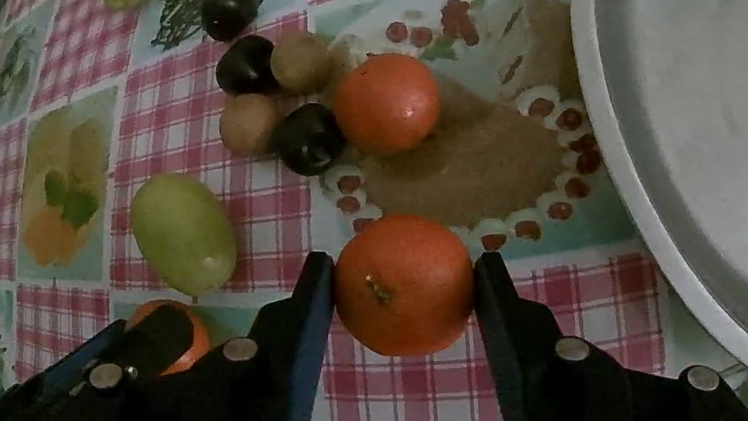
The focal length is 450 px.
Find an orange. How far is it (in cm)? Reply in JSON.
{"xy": [403, 276], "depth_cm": 10.6}
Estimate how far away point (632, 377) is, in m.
0.070
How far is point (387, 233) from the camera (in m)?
0.115
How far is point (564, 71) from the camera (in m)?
0.160
